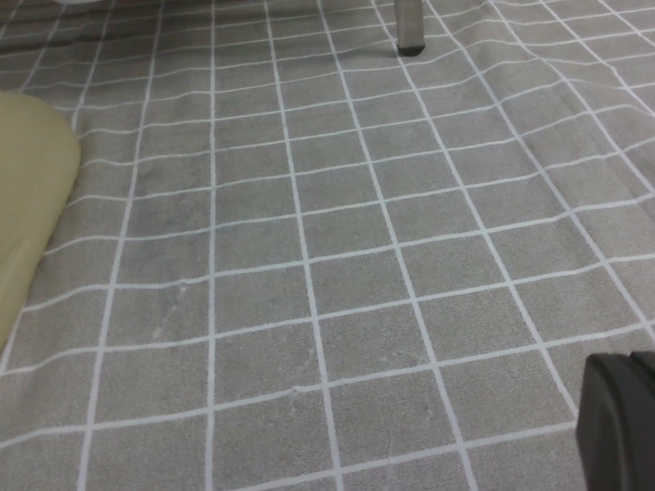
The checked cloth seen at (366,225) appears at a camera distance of 13.5 inches.
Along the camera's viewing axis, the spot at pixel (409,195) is 14.1 inches out.
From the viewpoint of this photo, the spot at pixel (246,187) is 15.0 inches away.
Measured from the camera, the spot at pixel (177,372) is 11.1 inches away.
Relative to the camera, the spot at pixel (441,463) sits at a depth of 9.2 inches.
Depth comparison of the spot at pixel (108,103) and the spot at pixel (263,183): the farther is the spot at pixel (108,103).
